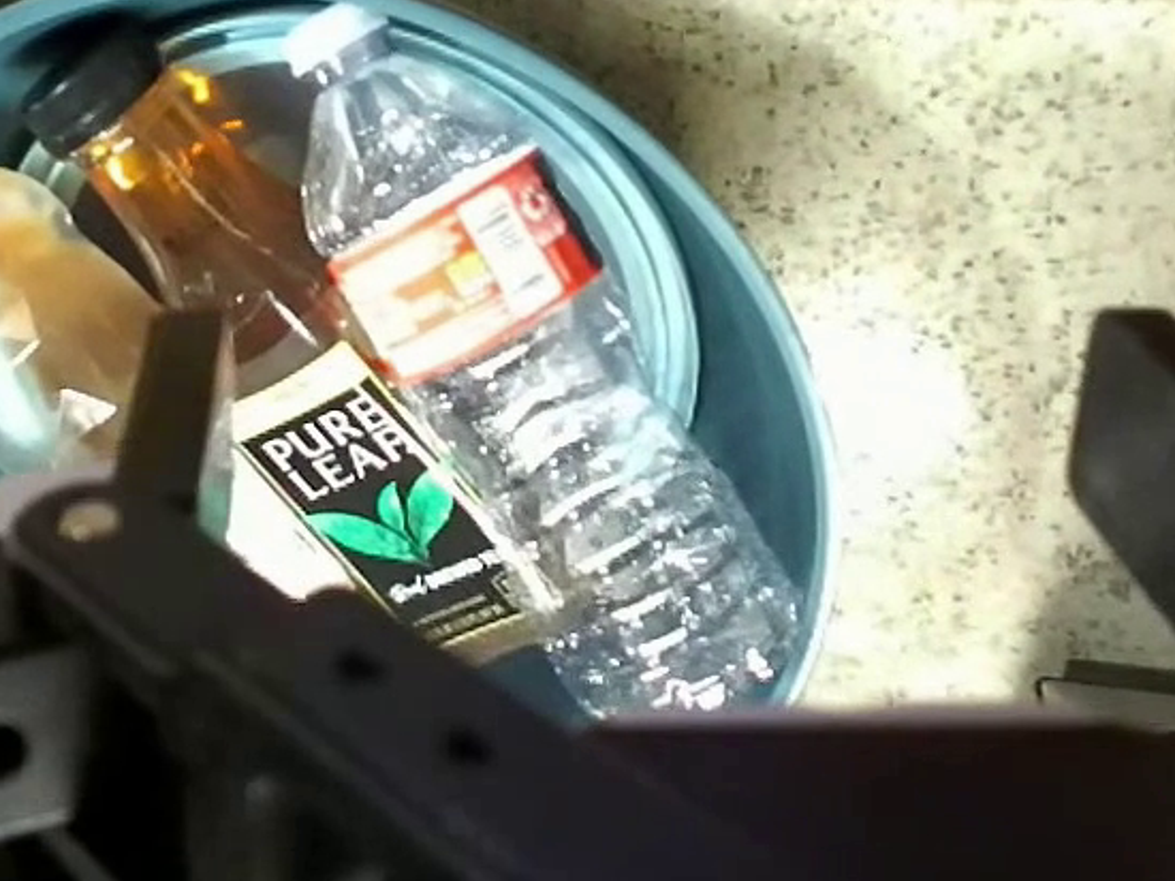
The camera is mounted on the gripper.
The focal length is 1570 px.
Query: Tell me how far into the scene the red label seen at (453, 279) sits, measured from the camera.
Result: 38 cm
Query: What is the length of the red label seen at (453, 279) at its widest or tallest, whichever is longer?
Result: 6 cm
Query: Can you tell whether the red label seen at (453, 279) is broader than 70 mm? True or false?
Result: false
